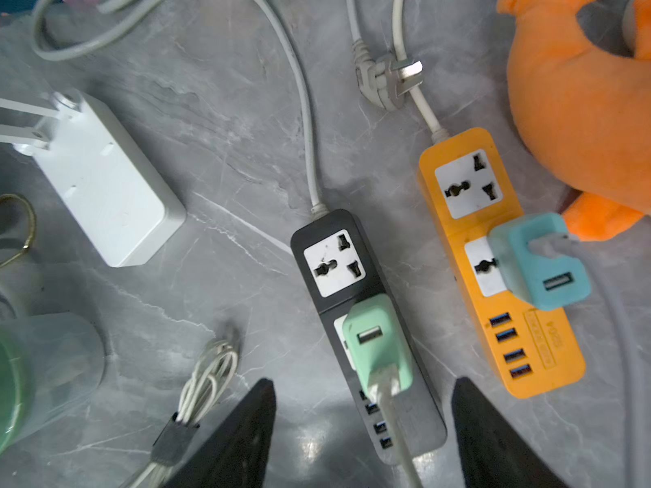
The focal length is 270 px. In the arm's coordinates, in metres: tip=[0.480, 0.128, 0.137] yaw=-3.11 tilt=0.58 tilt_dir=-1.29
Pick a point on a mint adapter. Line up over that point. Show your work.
Mint adapter: at (377, 342)
Going straight down, the gripper lands at: (370, 355)
Gap right in the picture ≈ 0.003 m
Gap up in the picture ≈ 0.006 m
Picture right, in the arm's axes = (cos(yaw), sin(yaw)) = (cos(-3.11), sin(-3.11)) = (-1.000, -0.032)
Picture up, in the arm's axes = (-sin(yaw), cos(yaw)) = (0.032, -1.000)
Move = gap right × picture right + gap up × picture up = 0.003 × (-1.000, -0.032) + 0.006 × (0.032, -1.000) = (-0.003, -0.006) m
New position = tip + move = (0.480, 0.128) + (-0.003, -0.006) = (0.477, 0.122) m
Length of the move = √((-0.003)² + (-0.006)²) = 0.007 m
Already lined up (within 0.02 m)? 0.007 < 0.02, so yes
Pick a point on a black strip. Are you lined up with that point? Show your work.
Black strip: at (324, 220)
Going straight down, the gripper lands at: (370, 355)
Gap right in the picture ≈ -0.037 m
Gap up in the picture ≈ 0.070 m
Picture right, in the arm's axes = (cos(yaw), sin(yaw)) = (cos(-3.11), sin(-3.11)) = (-1.000, -0.032)
Picture up, in the arm's axes = (-sin(yaw), cos(yaw)) = (0.032, -1.000)
Move = gap right × picture right + gap up × picture up = -0.037 × (-1.000, -0.032) + 0.070 × (0.032, -1.000) = (0.039, -0.069) m
New position = tip + move = (0.480, 0.128) + (0.039, -0.069) = (0.519, 0.059) m
Length of the move = √(0.039² + (-0.069)²) = 0.079 m
Lined up (within 0.02 m)? 0.079 ≥ 0.02, so no
